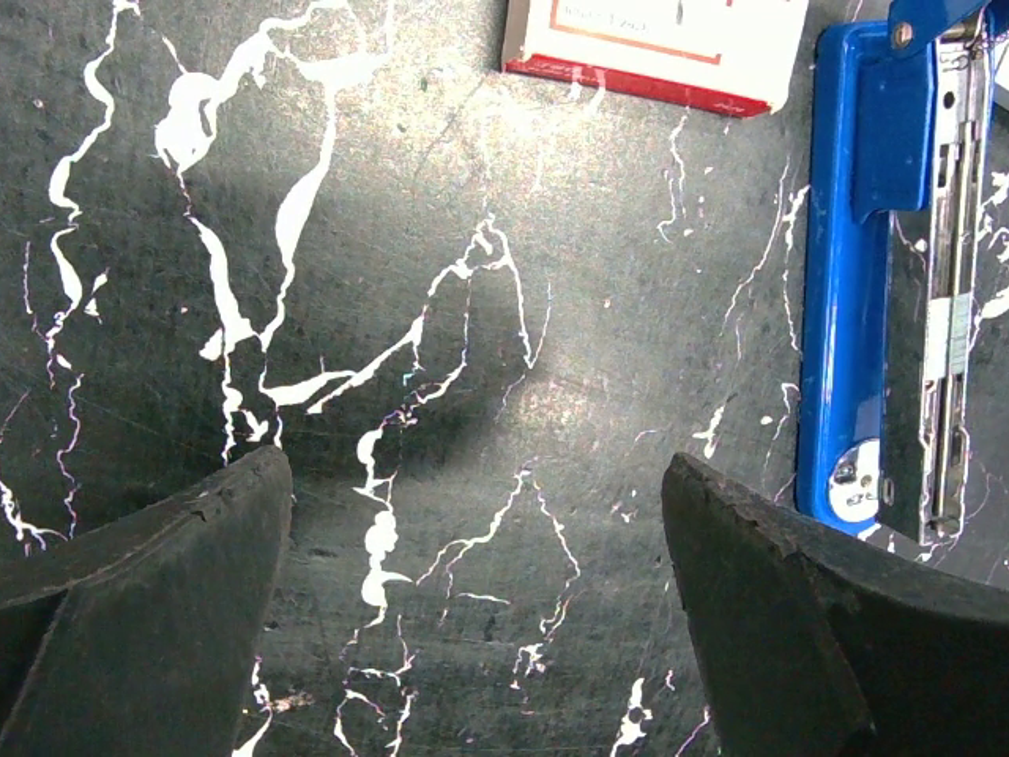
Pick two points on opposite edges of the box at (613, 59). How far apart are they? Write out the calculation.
True size: about 7.0 cm
Opposite edges: (500, 59), (792, 59)
Size in pixels = 792 - 500 = 292 px
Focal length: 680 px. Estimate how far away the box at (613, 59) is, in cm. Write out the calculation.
Depth = focal length * true size / size in pixels = 680 * 7.0 / 292 = 16.3 cm
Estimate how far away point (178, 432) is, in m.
0.162
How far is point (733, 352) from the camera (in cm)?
19.8
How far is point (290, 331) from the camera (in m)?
0.163
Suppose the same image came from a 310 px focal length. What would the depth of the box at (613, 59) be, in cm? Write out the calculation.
Depth = focal length * true size / size in pixels = 310 * 7.0 / 292 = 7.4 cm
